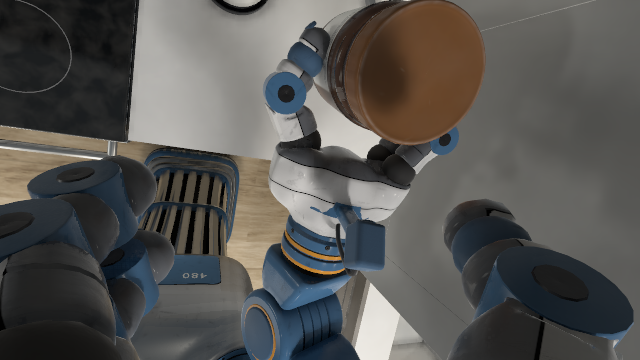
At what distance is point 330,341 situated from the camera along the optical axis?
0.256 meters

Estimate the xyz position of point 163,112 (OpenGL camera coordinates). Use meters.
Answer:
(-0.402, 0.174, -0.779)

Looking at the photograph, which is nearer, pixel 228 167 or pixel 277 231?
pixel 228 167

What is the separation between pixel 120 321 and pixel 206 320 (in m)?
0.515

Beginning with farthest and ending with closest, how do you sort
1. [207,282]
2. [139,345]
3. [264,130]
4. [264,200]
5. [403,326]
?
1. [264,200]
2. [403,326]
3. [264,130]
4. [207,282]
5. [139,345]

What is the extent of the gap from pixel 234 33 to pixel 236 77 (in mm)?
110

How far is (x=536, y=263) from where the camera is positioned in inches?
2.99

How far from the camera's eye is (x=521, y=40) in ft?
0.969

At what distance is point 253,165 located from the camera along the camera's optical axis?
71.05 inches

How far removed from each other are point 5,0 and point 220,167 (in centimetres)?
99.6

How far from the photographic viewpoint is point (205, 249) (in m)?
0.889

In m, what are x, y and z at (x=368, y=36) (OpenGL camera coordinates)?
(0.023, 0.068, -0.143)

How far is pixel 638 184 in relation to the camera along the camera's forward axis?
8.08 inches

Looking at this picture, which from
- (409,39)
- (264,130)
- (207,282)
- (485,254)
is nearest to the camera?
(485,254)

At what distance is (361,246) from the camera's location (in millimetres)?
160

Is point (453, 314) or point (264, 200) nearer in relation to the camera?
point (453, 314)

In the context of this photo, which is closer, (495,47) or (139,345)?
(495,47)

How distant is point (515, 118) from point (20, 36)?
3.071 feet

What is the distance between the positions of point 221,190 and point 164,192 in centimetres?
30.8

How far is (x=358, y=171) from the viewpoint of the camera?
0.687 ft

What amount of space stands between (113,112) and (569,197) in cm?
87.6

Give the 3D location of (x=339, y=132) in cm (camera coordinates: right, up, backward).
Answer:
(6.2, 15.0, -95.8)

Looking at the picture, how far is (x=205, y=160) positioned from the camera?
1.550 metres
